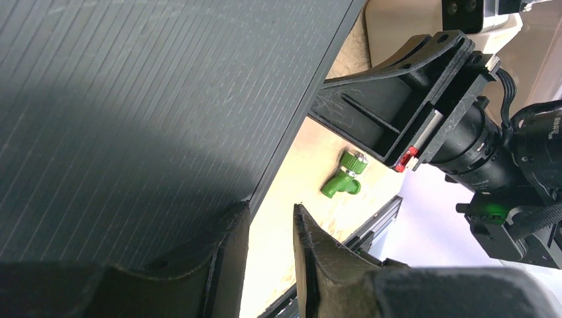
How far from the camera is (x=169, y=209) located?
115 mm

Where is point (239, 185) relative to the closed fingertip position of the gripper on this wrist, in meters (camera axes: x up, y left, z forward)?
(0.013, 0.015, -0.006)

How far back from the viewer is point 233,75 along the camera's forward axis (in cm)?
11.5

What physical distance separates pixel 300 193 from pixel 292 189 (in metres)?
0.024

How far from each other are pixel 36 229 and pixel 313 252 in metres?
0.081

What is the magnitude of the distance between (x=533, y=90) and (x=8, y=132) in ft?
1.330

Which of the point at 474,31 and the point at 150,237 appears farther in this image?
the point at 474,31

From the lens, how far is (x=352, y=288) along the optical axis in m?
0.038

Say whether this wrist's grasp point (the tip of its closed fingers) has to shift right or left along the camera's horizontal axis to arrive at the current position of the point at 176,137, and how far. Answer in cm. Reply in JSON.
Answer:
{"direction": "left", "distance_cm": 3.2}

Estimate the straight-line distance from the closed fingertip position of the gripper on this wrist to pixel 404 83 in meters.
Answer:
0.130

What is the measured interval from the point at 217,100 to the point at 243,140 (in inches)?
1.02

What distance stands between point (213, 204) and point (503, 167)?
0.230 metres

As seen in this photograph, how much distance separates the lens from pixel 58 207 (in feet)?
0.275

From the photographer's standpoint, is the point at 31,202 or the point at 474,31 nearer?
the point at 31,202

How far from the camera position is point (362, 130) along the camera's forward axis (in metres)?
0.202

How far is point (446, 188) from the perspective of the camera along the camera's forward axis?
0.781 metres

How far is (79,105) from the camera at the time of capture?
79 mm

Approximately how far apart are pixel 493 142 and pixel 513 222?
7.5cm

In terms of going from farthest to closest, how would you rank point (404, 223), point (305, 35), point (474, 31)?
point (404, 223) > point (474, 31) > point (305, 35)

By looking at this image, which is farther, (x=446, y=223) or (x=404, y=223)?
(x=404, y=223)

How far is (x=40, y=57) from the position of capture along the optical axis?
6.9 centimetres

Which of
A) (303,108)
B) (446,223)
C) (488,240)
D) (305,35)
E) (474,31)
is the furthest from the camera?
(446,223)

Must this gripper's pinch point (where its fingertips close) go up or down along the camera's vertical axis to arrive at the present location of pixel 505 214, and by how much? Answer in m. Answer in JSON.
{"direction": "down", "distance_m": 0.020}

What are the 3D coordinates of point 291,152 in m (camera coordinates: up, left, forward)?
(0.011, -0.008, 0.344)

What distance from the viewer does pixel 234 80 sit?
0.116 metres

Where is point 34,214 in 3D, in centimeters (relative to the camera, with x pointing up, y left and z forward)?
(-1.5, 7.1, 8.0)

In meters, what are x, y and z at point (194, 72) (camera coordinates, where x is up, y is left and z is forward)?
(0.032, 0.033, 0.102)
